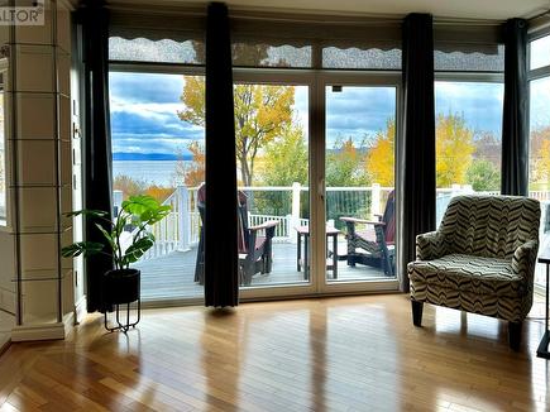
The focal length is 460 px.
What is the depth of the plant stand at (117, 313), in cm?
346.4
